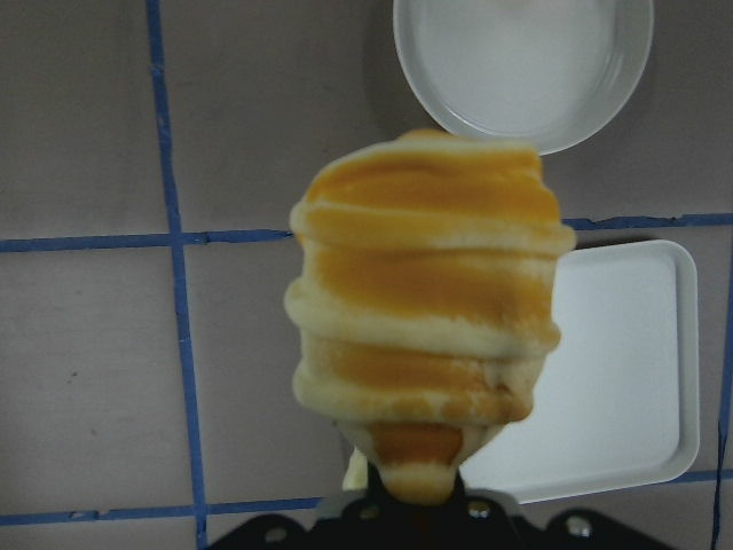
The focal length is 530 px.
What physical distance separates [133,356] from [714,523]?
1.794ft

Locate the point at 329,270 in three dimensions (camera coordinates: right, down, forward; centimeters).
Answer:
(-0.8, -0.1, 11.1)

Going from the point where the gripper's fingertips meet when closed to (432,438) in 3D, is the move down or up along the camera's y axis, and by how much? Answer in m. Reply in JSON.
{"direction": "up", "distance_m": 0.023}

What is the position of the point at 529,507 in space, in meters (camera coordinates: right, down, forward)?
(0.145, 0.210, 0.481)

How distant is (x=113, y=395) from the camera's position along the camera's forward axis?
0.443m

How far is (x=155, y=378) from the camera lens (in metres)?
0.443

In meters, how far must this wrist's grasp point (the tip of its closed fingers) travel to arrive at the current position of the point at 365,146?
0.310

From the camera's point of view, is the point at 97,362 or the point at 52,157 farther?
the point at 97,362

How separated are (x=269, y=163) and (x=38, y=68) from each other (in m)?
0.186

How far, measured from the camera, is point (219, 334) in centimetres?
44.1

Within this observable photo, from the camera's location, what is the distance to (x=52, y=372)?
43.7 cm

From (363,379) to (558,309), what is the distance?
38.0 centimetres

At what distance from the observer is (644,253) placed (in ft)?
1.475

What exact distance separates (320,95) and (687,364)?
38.9 centimetres

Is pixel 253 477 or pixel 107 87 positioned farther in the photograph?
pixel 253 477

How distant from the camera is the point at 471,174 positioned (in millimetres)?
110

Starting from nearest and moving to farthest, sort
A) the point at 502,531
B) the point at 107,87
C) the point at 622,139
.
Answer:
the point at 502,531 → the point at 107,87 → the point at 622,139

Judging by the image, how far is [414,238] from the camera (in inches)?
4.22

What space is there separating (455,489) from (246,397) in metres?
0.353

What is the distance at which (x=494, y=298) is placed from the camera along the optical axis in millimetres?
109

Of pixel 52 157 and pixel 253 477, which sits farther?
pixel 253 477

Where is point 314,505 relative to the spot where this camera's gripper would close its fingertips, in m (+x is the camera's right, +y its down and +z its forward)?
(-0.060, 0.146, 0.309)

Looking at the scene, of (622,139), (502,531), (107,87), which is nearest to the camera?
(502,531)

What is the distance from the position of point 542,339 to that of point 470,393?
0.020 metres

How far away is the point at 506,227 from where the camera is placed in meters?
0.109

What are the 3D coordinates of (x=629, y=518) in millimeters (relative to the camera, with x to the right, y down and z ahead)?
(240, 224, 489)

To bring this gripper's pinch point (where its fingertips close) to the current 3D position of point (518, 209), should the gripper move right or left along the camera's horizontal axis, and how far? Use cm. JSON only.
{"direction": "right", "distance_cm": 1.9}
